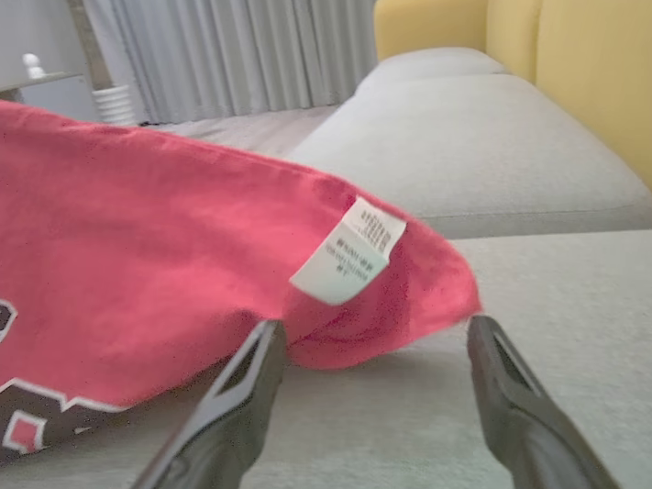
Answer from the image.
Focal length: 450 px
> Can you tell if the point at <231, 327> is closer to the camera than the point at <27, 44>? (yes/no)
yes
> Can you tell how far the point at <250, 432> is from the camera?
~0.08 meters
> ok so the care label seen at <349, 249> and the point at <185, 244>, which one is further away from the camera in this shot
the point at <185, 244>
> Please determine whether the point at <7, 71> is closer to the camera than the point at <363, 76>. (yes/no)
yes
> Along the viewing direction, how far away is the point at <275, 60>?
~3.61 meters
